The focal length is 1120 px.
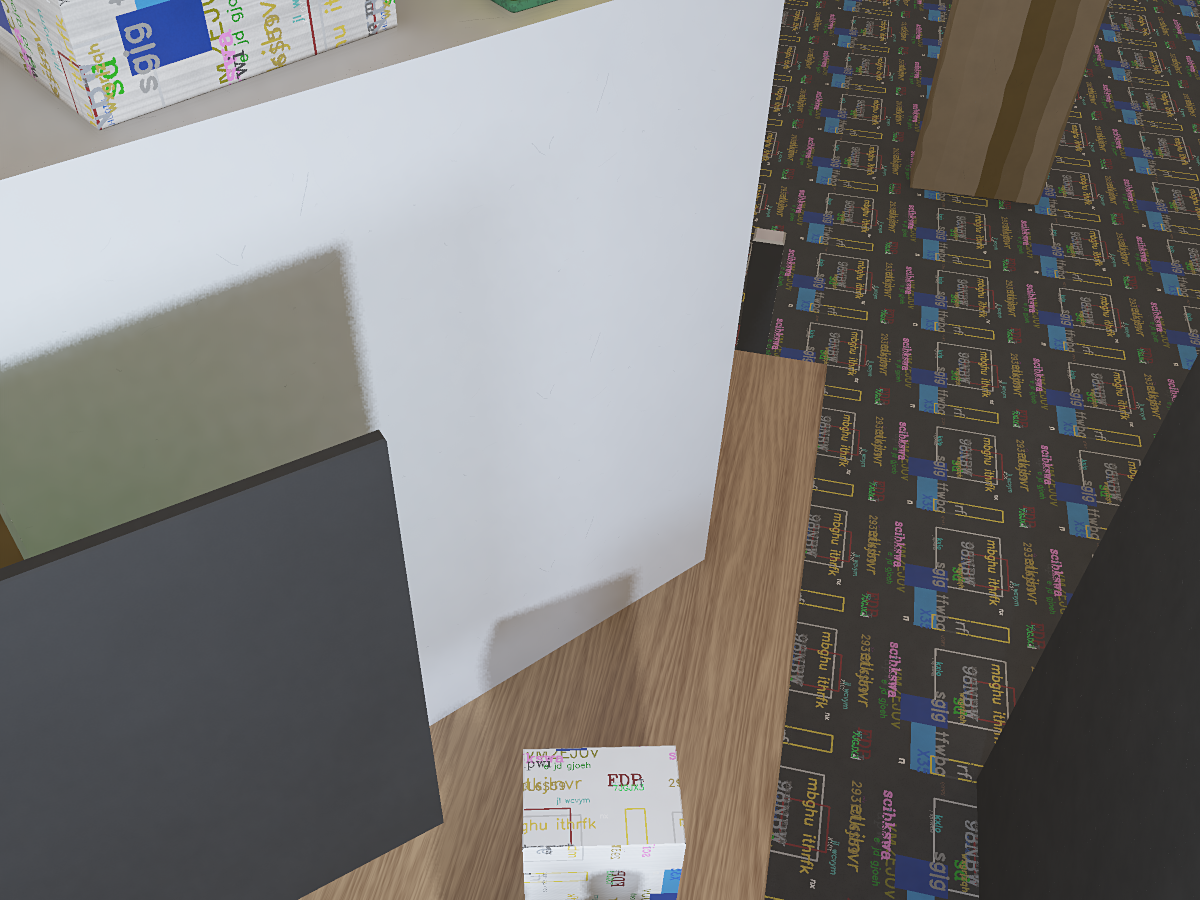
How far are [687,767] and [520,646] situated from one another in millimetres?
163

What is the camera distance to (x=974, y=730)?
1786 mm

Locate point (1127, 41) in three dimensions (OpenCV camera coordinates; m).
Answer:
(1.722, -1.333, 3.640)

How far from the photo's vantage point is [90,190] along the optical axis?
0.467 m

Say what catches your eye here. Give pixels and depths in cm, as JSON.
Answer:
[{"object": "box", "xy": [602, 823], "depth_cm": 65.8}]

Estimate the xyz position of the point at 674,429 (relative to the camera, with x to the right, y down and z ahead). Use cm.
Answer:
(5.7, -1.6, 86.0)

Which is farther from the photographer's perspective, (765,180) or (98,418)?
(765,180)

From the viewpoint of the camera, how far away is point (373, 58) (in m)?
0.526

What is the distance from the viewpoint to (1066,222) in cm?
285.8

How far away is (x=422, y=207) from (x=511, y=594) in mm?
360

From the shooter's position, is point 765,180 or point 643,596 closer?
point 643,596

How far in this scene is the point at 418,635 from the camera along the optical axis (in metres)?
0.806

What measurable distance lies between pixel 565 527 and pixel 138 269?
0.412 metres

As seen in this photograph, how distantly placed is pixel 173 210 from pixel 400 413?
0.653ft

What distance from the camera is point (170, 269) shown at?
51.2 cm

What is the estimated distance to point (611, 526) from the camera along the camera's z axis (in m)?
0.885

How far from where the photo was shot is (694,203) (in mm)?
717

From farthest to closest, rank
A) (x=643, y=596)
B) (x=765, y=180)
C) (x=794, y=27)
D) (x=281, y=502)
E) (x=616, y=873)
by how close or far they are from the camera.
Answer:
1. (x=794, y=27)
2. (x=765, y=180)
3. (x=643, y=596)
4. (x=616, y=873)
5. (x=281, y=502)
